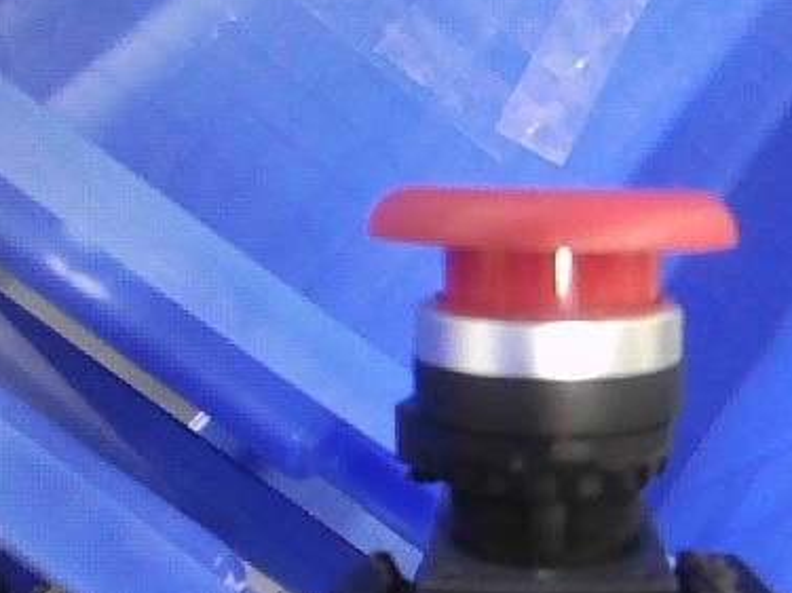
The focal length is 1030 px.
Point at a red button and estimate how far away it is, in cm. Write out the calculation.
Pixel: (531, 254)
Opposite edges: (554, 190), (554, 317)
Apparent size = 317 − 190 = 127 px
True size ≈ 1.2 cm
Depth = focal length × true size / apparent size = 1030 × 1.2 / 127 = 9.7 cm
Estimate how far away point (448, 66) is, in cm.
40.4
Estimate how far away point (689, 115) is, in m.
0.43
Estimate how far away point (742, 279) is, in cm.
40.9
